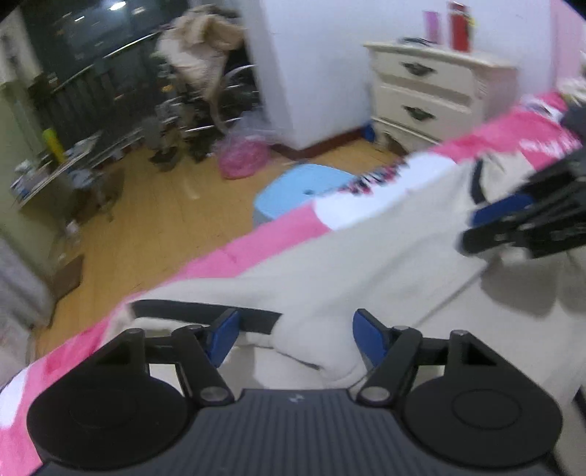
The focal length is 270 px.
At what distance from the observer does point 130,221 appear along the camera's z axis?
1.327m

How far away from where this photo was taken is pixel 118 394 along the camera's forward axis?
5.3cm

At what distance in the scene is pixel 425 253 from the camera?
0.607 ft

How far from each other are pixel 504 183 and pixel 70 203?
2.400 meters

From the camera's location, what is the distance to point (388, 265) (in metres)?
0.181

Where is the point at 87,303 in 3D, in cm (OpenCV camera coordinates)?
(-93.2, 23.3, 97.2)

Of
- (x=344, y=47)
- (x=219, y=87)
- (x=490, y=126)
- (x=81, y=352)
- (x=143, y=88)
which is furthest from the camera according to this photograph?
(x=143, y=88)

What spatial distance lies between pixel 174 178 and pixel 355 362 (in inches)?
65.41

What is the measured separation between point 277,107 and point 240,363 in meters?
1.286

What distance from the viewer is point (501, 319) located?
5.91 inches

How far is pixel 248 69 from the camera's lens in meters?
1.193

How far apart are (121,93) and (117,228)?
1.612 meters

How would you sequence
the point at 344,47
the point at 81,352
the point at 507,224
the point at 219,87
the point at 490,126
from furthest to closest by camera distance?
1. the point at 219,87
2. the point at 344,47
3. the point at 490,126
4. the point at 81,352
5. the point at 507,224

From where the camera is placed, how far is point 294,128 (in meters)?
1.203

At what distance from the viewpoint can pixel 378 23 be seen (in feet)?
3.149

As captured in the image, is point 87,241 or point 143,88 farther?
point 143,88

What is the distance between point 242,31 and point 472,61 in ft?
3.299

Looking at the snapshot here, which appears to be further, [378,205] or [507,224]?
[378,205]

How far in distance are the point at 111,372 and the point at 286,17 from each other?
1.273m

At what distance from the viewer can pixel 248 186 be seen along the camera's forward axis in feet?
4.160

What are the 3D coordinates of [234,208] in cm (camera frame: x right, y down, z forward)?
(-25.9, -19.4, 117.6)

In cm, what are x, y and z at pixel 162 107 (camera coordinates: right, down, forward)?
(-76.9, -84.9, 131.1)

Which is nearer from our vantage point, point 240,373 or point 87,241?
point 240,373
